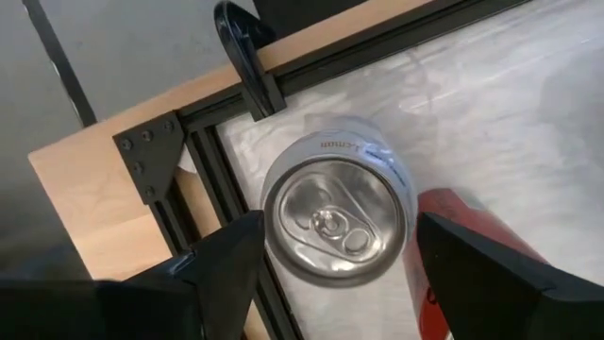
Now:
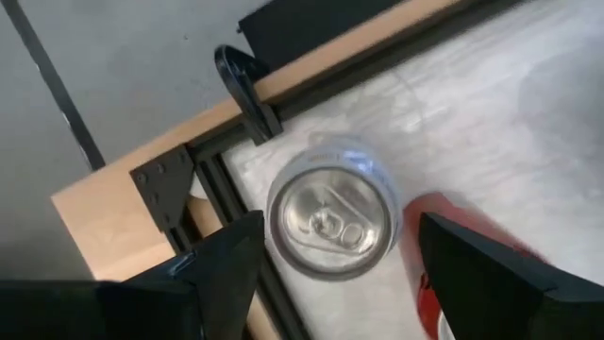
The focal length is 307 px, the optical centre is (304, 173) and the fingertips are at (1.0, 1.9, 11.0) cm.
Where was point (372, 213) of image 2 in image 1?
[383, 216]
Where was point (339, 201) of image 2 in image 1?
[347, 198]
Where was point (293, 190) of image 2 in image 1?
[295, 179]
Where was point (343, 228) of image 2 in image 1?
[347, 229]
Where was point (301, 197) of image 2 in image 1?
[303, 189]
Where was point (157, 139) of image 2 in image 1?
[146, 102]
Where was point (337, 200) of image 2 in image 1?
[344, 197]
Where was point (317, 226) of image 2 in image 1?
[318, 224]
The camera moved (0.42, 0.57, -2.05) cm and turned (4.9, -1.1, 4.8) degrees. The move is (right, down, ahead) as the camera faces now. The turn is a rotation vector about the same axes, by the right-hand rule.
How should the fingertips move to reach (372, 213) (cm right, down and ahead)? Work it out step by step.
Same point in image 1: (383, 216)
Lens distortion: small
With the camera's turn undone = (383, 216) rotated by (-4.9, 1.1, -4.8) degrees = (395, 236)
Parallax in x = 395 - 372 = 23 px
Pixels from centre = 395 - 304 = 91 px
Depth = (focal length * move right - pixels from centre * move ahead) / parallax = (307 * 0.42 - 91 * (-2.05)) / 23 = (128.94 - (-186.55)) / 23 = 315.49 / 23 = 13.7 cm
Right of the camera = (x - centre x) * depth / focal length = (372 - 304) * 13.7 / 307 = 3.0 cm
Down from the camera = (y - centre y) * depth / focal length = (213 - 173) * 13.7 / 307 = 1.8 cm
From the fingertips = (right, down, depth) - fingertips = (3.0, 1.8, 13.7) - (1.0, 1.9, 11.0) = (2.0, -0.1, 2.7) cm
Would closing now pinch that exact spot? no
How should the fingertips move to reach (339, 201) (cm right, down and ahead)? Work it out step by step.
Same point in image 1: (347, 198)
Lens distortion: small
With the camera's turn undone = (347, 198) rotated by (-4.9, 1.1, -4.8) degrees = (357, 221)
Parallax in y = 221 - 201 = 20 px
Pixels from centre = 221 - 173 = 48 px
Depth = (focal length * move down - pixels from centre * move ahead) / parallax = (307 * 0.57 - 48 * (-2.05)) / 20 = (174.99 - (-98.4)) / 20 = 273.39 / 20 = 13.7 cm
Right of the camera = (x - centre x) * depth / focal length = (339 - 304) * 13.7 / 307 = 1.6 cm
Down from the camera = (y - centre y) * depth / focal length = (201 - 173) * 13.7 / 307 = 1.2 cm
From the fingertips = (right, down, depth) - fingertips = (1.6, 1.2, 13.7) - (1.0, 1.9, 11.0) = (0.6, -0.7, 2.7) cm
Would closing now pinch that exact spot? no
